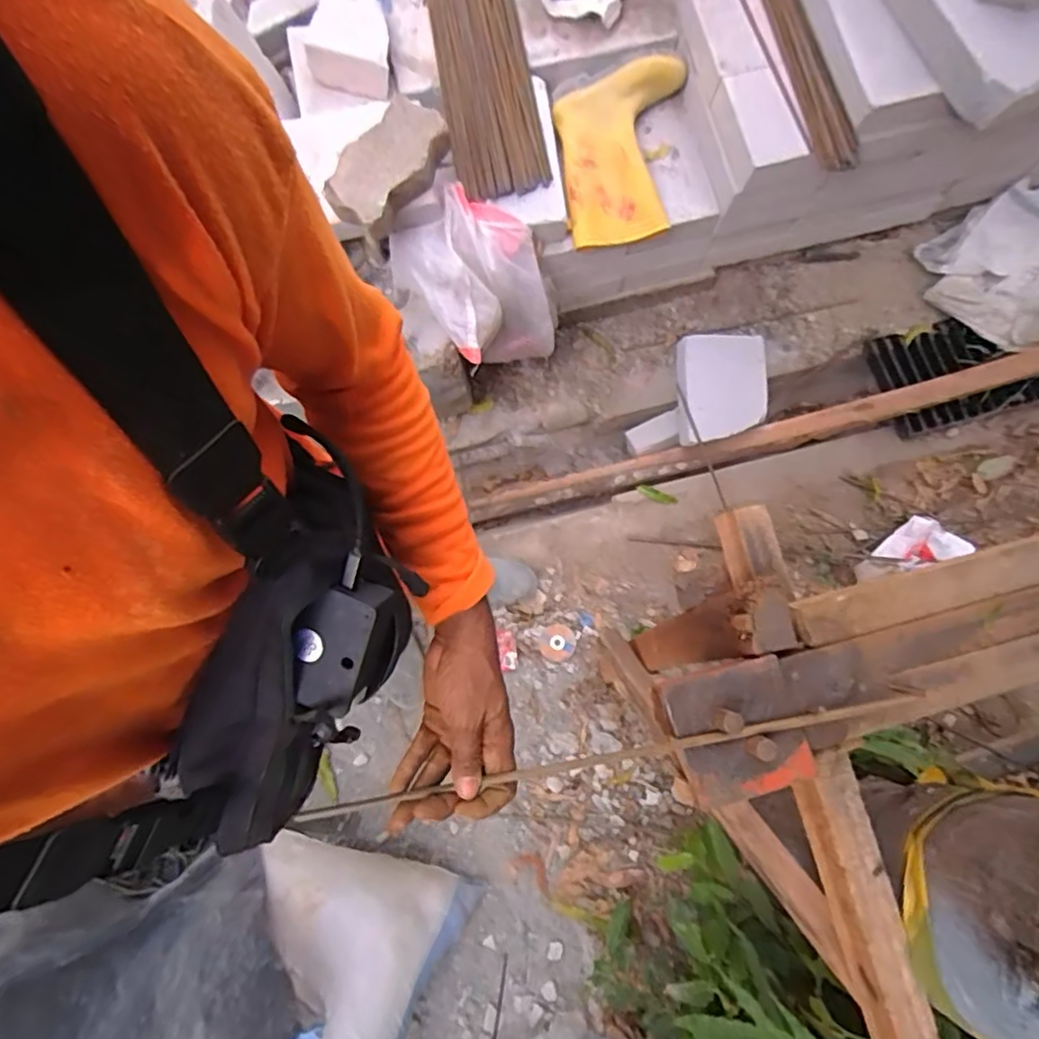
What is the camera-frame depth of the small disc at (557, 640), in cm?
145.2
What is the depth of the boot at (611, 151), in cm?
130.7
